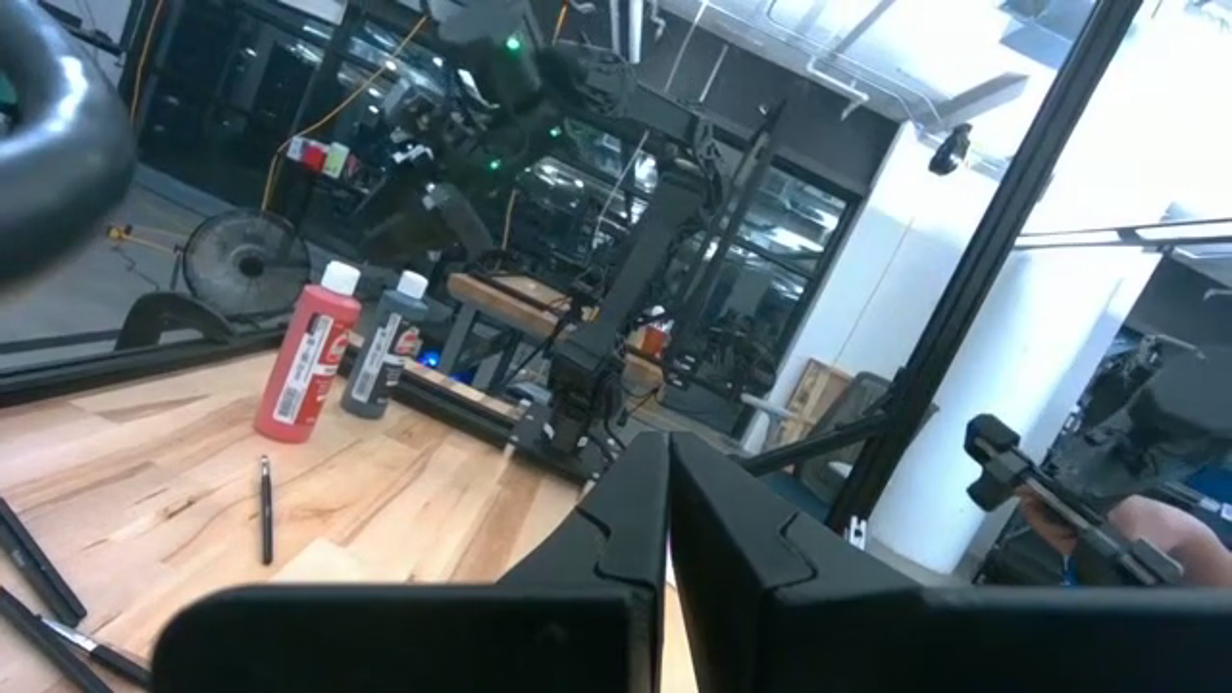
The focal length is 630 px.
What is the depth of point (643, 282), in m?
0.768
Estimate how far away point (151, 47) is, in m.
3.867
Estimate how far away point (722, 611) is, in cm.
7.4
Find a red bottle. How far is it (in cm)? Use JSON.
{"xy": [328, 308], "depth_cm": 53.4}
